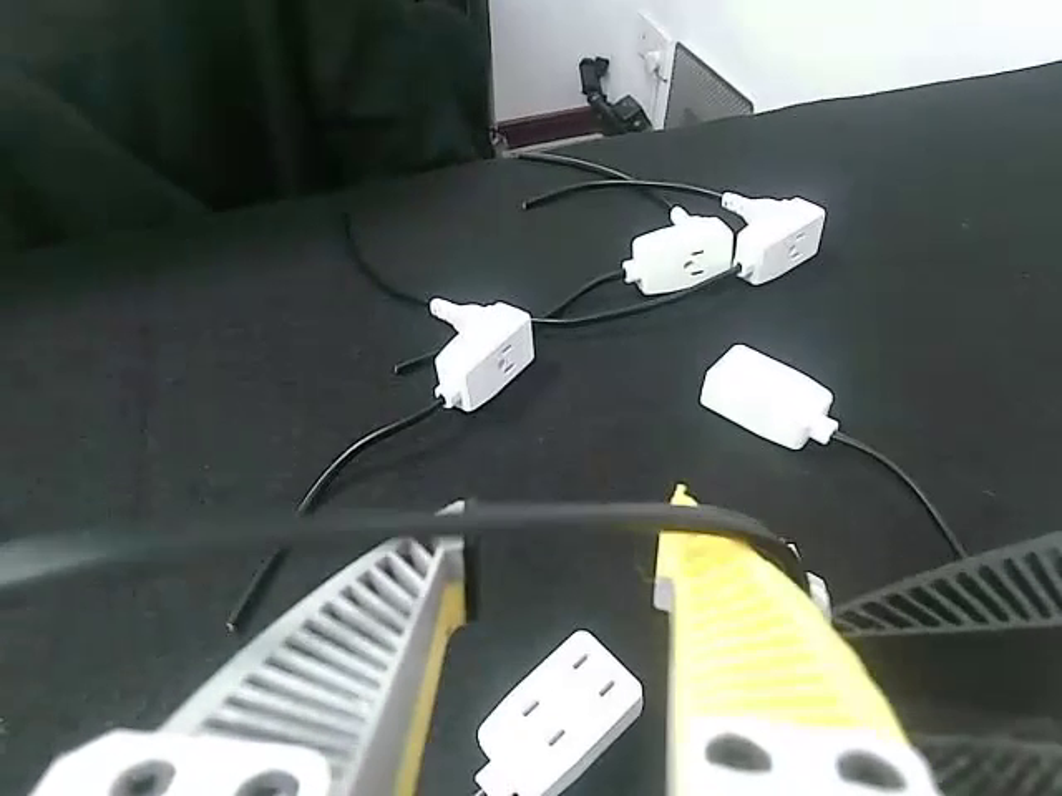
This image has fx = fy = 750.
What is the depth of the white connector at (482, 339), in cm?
34.3
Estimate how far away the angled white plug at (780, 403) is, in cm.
30.5
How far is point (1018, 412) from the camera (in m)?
0.327
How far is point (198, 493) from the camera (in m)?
0.313
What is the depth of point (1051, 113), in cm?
47.9
